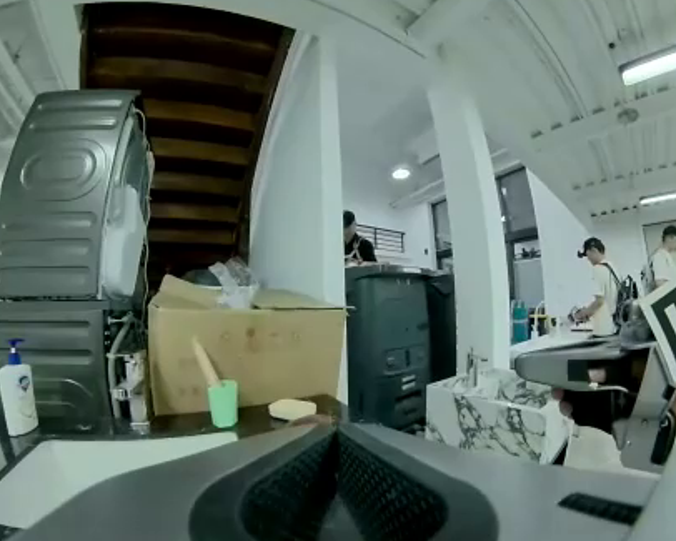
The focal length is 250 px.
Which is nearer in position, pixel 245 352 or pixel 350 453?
pixel 350 453

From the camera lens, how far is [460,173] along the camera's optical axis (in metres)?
1.43

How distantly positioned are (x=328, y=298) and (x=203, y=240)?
1.83m

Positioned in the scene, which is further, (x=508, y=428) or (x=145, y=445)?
(x=508, y=428)

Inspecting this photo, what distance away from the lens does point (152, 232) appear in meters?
2.04

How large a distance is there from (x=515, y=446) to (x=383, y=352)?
0.72 m

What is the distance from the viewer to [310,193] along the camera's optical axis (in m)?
1.17

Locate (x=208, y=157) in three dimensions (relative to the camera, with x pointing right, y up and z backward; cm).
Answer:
(-96.6, 87.3, -173.4)

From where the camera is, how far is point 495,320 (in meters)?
1.20

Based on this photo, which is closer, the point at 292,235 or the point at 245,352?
the point at 245,352

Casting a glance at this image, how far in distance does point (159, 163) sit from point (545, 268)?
6929 millimetres

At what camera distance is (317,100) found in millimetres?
1181

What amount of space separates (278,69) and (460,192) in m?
1.40

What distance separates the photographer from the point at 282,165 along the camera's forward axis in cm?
160.0

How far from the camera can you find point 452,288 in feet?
5.28

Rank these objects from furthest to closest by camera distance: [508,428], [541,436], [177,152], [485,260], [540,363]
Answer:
[177,152] → [485,260] → [508,428] → [541,436] → [540,363]

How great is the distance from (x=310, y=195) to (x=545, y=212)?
6.24m

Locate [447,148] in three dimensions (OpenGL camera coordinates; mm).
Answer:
(707, 805, -1523)

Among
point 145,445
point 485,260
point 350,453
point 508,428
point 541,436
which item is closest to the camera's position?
point 350,453

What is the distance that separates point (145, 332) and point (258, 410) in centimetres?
87.1

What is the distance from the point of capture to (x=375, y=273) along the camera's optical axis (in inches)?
49.25

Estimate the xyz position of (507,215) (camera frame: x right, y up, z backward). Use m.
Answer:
(4.467, 1.533, -6.010)

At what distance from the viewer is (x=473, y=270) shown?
1.33m
